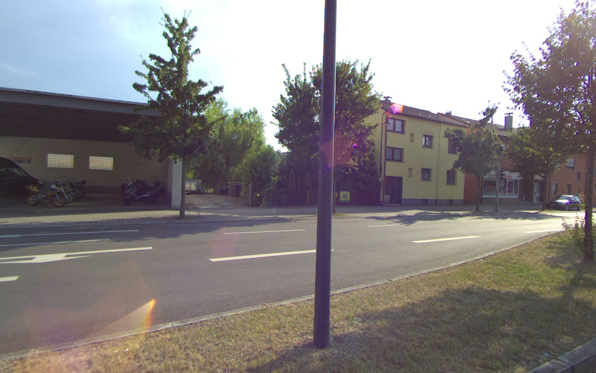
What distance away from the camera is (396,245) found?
846 centimetres

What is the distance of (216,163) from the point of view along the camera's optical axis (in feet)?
87.2

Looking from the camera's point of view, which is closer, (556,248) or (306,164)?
(556,248)

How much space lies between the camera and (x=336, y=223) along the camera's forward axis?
42.7 feet

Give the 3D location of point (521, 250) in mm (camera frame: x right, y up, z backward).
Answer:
(5124, -1401, -7496)

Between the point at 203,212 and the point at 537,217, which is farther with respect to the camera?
the point at 537,217

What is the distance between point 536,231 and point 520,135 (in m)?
5.84

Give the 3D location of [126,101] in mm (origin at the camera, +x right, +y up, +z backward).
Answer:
(-8612, 4106, -16492)

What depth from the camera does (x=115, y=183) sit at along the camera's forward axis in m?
32.8

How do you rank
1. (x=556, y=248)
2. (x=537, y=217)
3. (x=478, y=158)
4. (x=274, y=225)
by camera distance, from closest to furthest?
(x=556, y=248)
(x=274, y=225)
(x=537, y=217)
(x=478, y=158)

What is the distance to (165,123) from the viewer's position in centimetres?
1396

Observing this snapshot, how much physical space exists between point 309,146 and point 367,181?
9280 mm

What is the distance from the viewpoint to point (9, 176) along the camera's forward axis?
22.6m

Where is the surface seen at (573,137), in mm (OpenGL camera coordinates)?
(5235, 898, -6231)

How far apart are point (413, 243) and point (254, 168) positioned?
1630 centimetres

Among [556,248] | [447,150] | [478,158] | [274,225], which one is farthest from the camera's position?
[447,150]

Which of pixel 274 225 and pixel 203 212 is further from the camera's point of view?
pixel 203 212

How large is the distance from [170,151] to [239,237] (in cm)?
767

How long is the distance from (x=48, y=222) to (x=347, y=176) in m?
17.9

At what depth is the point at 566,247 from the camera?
778 cm

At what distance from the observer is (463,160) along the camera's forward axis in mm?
24195

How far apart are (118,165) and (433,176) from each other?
30.2 m

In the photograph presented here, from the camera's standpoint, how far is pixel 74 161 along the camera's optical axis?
31.2m
